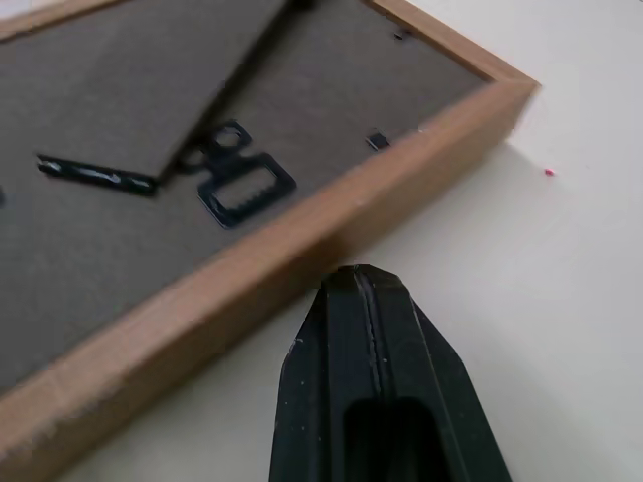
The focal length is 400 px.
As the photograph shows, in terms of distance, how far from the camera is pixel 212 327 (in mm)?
79

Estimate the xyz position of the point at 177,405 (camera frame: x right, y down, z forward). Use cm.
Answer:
(-3.1, 3.6, 8.7)

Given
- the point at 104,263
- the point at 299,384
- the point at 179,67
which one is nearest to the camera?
the point at 299,384

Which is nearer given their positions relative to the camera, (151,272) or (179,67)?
(151,272)

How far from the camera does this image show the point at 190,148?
0.10 m

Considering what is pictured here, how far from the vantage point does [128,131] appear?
10.5cm

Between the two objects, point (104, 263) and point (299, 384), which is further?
point (104, 263)

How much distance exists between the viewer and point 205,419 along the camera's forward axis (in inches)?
3.36

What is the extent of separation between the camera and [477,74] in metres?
0.12

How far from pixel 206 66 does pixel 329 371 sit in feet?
0.32

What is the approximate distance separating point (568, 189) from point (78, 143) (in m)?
0.14

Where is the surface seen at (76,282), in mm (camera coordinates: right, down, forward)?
(-50, 9, 83)

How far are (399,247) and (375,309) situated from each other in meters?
0.04

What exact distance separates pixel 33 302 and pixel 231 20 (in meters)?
0.10

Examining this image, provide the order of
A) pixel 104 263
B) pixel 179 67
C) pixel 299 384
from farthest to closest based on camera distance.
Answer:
pixel 179 67 → pixel 104 263 → pixel 299 384

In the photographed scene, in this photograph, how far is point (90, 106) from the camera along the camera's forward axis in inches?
4.40

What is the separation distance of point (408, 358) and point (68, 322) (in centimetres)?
6.5

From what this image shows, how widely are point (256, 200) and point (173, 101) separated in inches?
1.67

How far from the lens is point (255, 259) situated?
81 millimetres

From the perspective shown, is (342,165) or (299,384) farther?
(342,165)

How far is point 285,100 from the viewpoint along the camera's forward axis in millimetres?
112

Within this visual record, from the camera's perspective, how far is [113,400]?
0.235 feet

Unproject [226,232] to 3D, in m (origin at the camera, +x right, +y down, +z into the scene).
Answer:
(-0.020, -0.002, 0.089)
